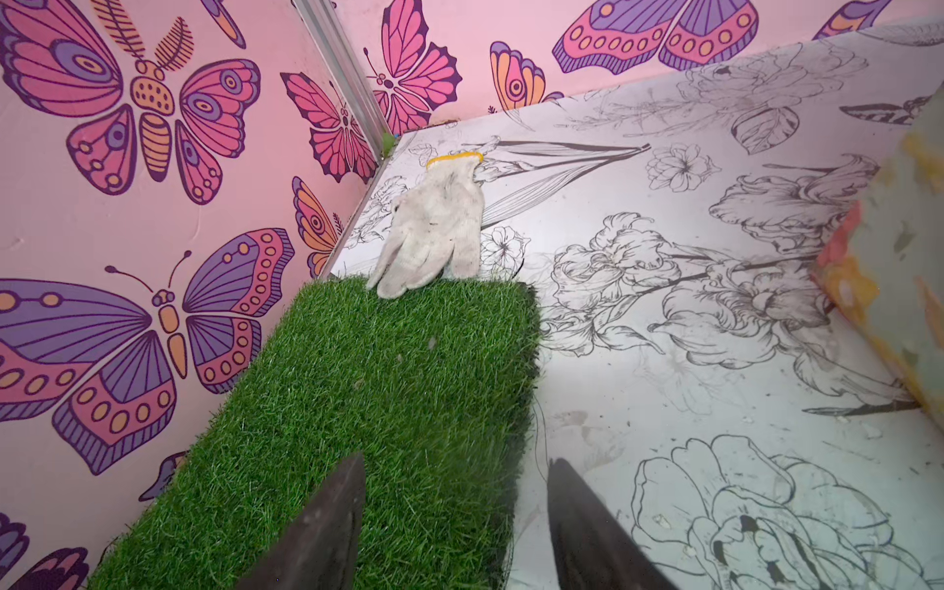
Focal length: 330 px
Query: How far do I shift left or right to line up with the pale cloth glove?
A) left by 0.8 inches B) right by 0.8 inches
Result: A
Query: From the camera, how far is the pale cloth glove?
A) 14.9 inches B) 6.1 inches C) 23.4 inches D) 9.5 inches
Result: A
